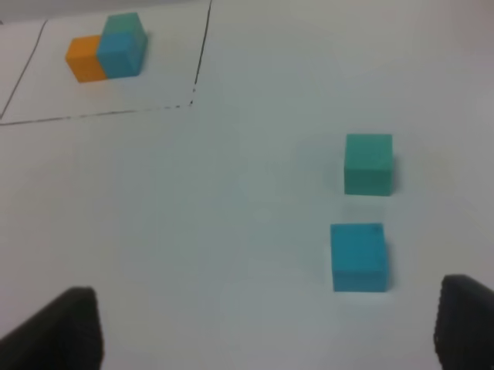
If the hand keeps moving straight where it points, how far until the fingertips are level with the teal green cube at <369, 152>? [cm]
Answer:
I'd say 27.9 cm.
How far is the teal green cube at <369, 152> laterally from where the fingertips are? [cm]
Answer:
For the teal green cube at <369, 152>: 10.9 cm to the right.
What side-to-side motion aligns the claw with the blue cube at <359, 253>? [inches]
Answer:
For the blue cube at <359, 253>: 3.4 in to the right.
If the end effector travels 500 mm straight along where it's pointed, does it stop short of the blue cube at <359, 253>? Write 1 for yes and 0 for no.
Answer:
0
